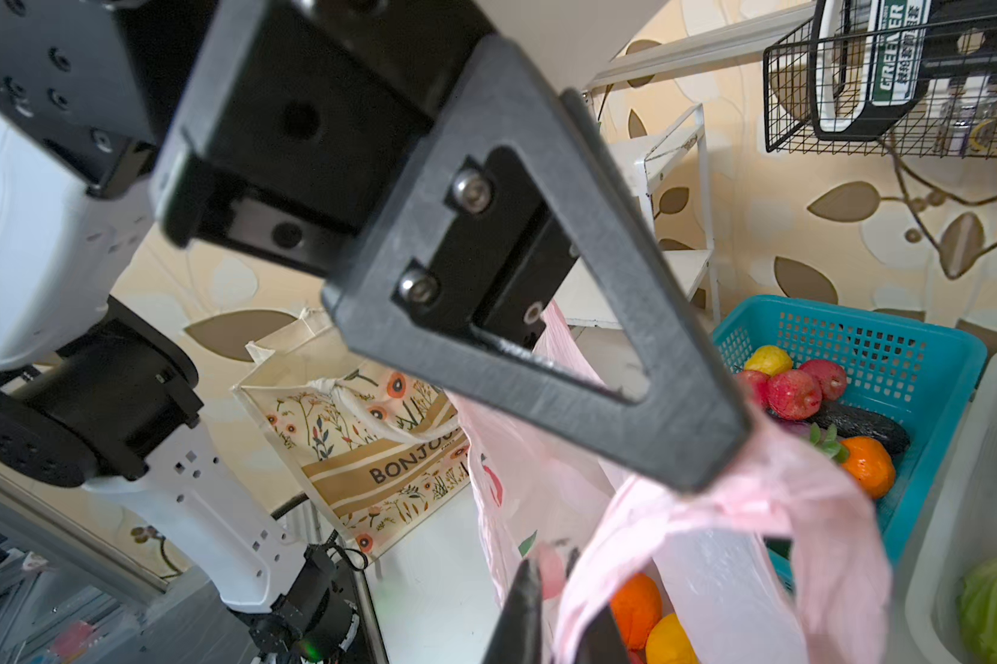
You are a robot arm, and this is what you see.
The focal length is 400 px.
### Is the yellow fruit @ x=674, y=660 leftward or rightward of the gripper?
right

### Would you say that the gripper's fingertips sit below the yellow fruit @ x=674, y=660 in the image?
no

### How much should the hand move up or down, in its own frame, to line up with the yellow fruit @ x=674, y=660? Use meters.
down 0.280 meters

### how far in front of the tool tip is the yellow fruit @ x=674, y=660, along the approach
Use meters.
about 0.128 meters

